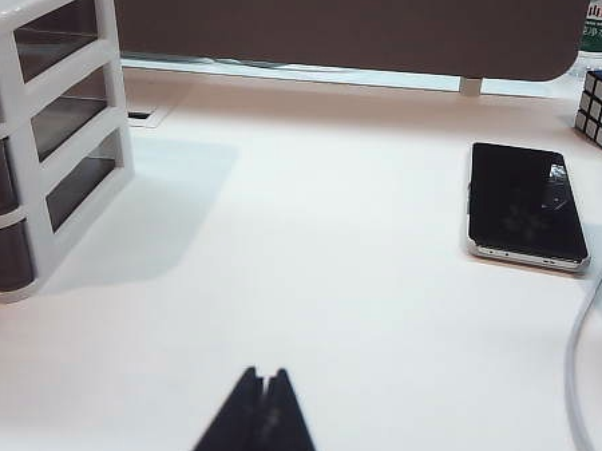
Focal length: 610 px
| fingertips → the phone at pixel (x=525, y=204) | 387 millimetres |
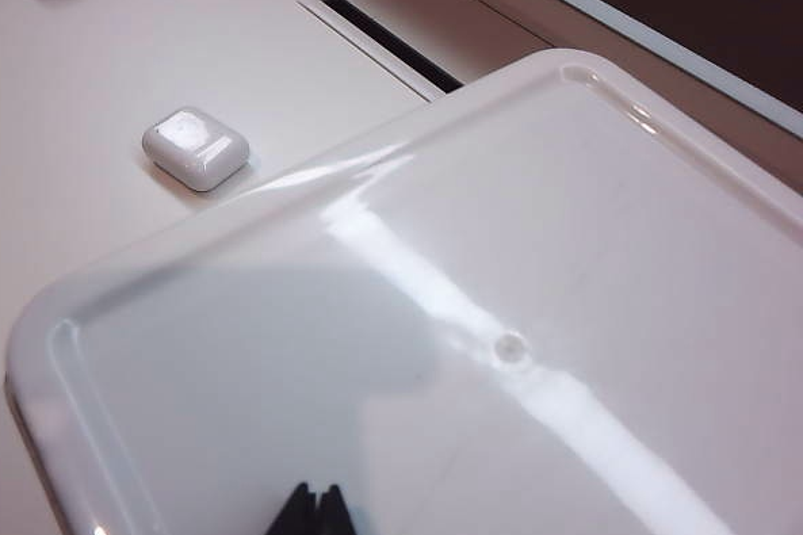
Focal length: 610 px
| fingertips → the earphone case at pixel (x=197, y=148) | 288 millimetres |
